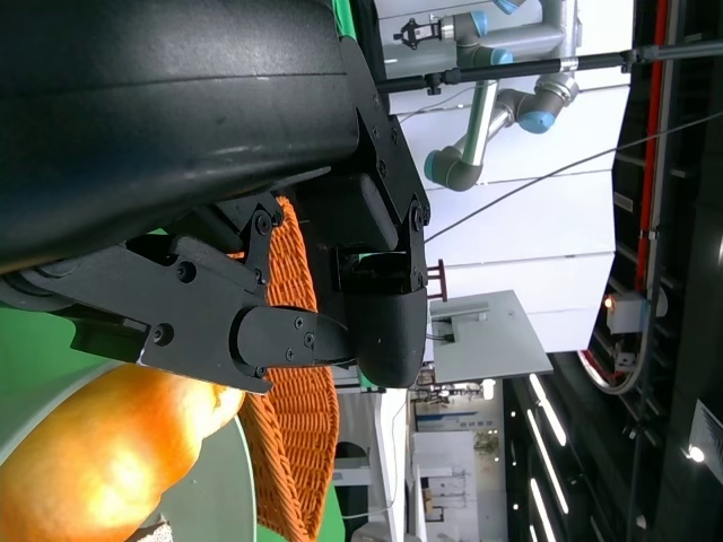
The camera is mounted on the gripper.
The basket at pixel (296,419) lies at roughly 0.51 meters from the camera.
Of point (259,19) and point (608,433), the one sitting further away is point (608,433).
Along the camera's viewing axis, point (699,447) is 3.81 meters out.
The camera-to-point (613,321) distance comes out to 4.90 meters.
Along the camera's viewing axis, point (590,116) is 1.90 meters out.
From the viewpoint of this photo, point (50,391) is 0.14 meters away.
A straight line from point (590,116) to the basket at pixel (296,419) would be 1.93 meters long.
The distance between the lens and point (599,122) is 1.90 meters.
